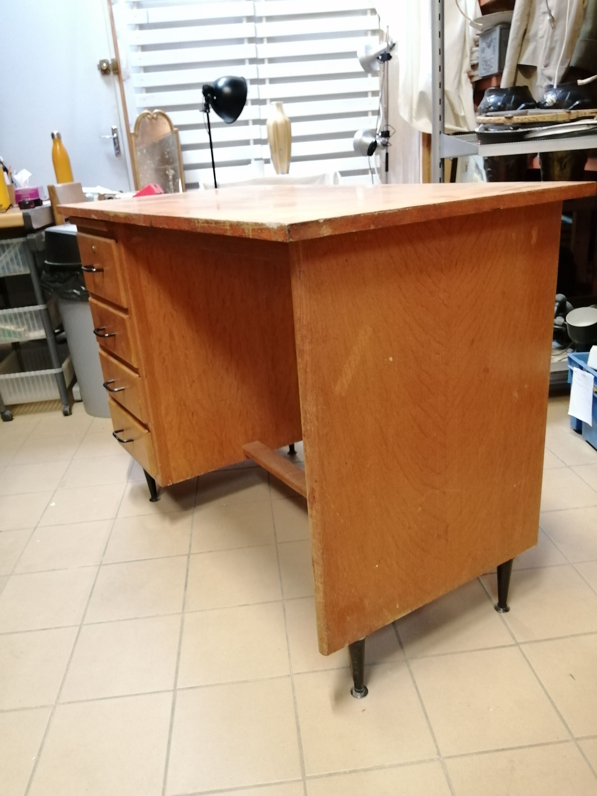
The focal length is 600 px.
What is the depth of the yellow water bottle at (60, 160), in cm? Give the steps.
Endpoints: (55, 131), (65, 182)
Physical size ≈ 22.7 cm
Size in pixels = √((65 − 55)² + (182 − 131)²) = 52 px
Distance from the camera = focal length × physical size ÷ size in pixels = 600 × 22.7 ÷ 52 = 261.9 cm
